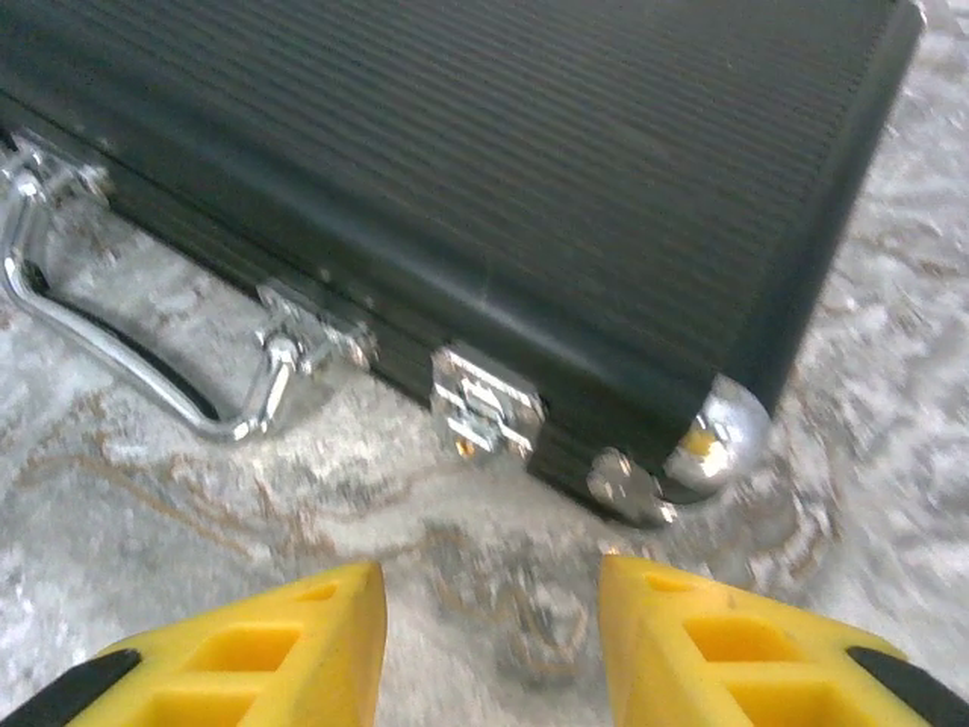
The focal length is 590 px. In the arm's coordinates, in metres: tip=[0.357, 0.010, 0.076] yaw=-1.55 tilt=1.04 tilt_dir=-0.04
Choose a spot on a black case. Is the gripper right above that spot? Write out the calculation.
Black case: pixel (454, 182)
Spot straight below the gripper: (468, 648)
Offset right in the picture ≈ -0.007 m
Offset up in the picture ≈ 0.084 m
Picture right, in the arm's axes = (cos(yaw), sin(yaw)) = (cos(-1.55), sin(-1.55)) = (0.021, -1.000)
Picture up, in the arm's axes = (-sin(yaw), cos(yaw)) = (1.000, 0.021)
Move = offset right · picture right + offset up · picture up = -0.007 · (0.021, -1.000) + 0.084 · (1.000, 0.021) = (0.084, 0.009) m
New position = tip + move = (0.357, 0.010) + (0.084, 0.009) = (0.441, 0.019) m
Distance to move = √(0.084² + 0.009²) = 0.084 m
Lined up (within 0.02 m)? 0.084 ≥ 0.02, so no
